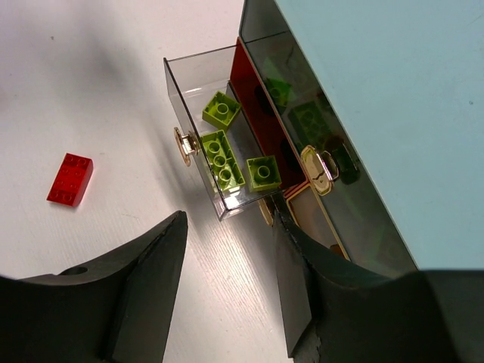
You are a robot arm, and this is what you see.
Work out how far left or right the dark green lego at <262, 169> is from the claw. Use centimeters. Right: 3 cm.
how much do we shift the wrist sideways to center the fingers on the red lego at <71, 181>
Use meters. Left: 0.20 m.
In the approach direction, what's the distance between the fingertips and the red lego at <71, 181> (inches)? 6 in.
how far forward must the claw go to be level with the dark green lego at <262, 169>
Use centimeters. 13 cm.
